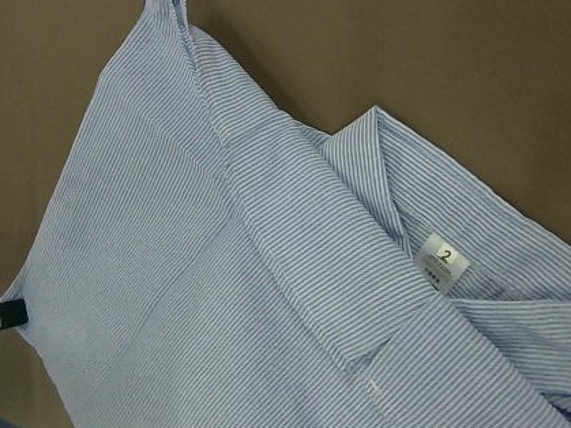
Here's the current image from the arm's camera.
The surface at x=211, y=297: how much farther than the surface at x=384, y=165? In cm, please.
6.5 cm, approximately.
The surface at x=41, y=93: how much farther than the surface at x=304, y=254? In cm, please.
16.5 cm, approximately.
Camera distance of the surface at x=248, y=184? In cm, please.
Approximately 37.0 cm.
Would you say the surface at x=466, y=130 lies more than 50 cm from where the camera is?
no
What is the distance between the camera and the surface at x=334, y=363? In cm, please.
Depth: 36.9 cm.
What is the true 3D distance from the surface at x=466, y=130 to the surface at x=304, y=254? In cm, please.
About 11.1 cm apart.
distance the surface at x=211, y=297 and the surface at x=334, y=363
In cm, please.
Just about 9.5 cm.
